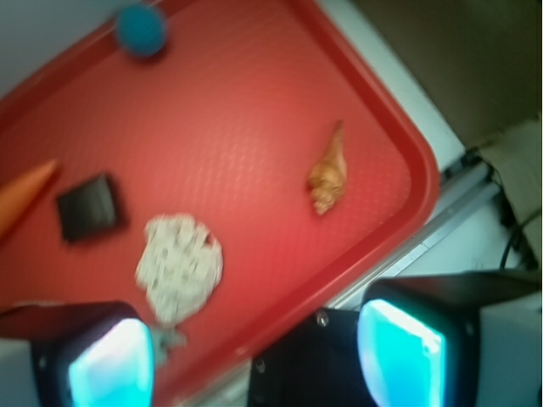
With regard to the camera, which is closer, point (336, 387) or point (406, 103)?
point (336, 387)

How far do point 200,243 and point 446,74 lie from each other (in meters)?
0.247

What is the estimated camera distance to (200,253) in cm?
21.1

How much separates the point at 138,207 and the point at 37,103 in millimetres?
136

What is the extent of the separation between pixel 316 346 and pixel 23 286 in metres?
0.248

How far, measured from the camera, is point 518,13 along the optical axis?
0.145 m

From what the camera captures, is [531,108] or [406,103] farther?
[406,103]

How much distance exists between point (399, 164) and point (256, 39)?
16.9cm

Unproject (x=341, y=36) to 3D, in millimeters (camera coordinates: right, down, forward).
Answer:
(72, -148, 234)

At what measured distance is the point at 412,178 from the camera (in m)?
0.236

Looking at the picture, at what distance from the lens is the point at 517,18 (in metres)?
0.149

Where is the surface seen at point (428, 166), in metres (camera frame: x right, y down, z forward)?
(0.140, -0.034, 0.222)

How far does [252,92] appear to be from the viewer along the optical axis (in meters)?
0.242

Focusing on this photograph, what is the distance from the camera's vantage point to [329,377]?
0.659 ft

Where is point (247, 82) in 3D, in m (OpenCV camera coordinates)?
(-0.009, -0.109, 0.242)

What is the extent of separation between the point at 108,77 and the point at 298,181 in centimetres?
19.1

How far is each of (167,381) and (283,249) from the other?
144 millimetres

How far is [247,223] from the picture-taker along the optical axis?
0.764 feet

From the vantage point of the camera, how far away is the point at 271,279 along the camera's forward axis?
23.0 centimetres

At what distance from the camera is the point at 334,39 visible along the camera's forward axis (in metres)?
0.235
